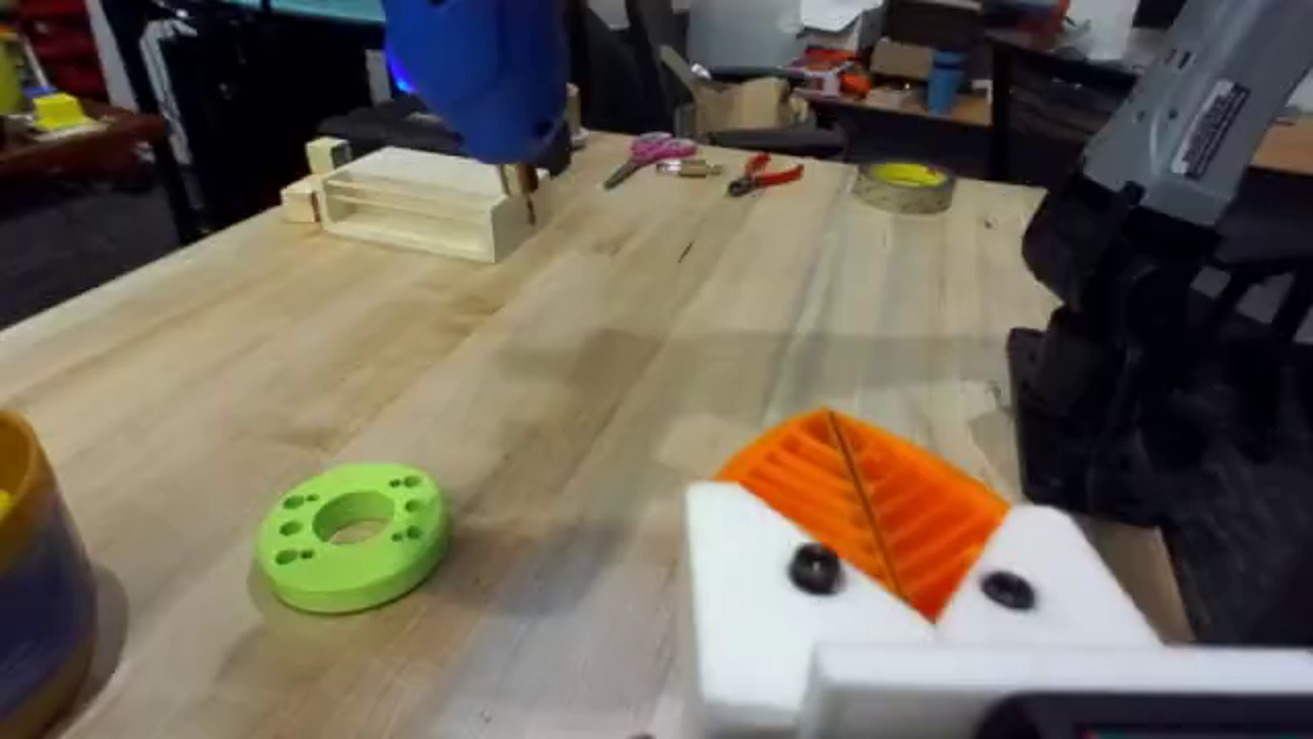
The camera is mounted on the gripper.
Query: What's the spatial distance between the pale wooden slotted box at x=413, y=204 and the blue screwdriver at x=483, y=85 in cm? Tell me briefly.
Result: About 52cm, straight-line.
Query: Next: overall length of the pale wooden slotted box at x=413, y=204. Use cm. Tell me briefly.
Result: About 20cm, I think.
Query: Which has the lower depth value, the lime-green disc at x=353, y=538 or the blue screwdriver at x=483, y=85? Answer in a sentence.
Result: The blue screwdriver is closer.
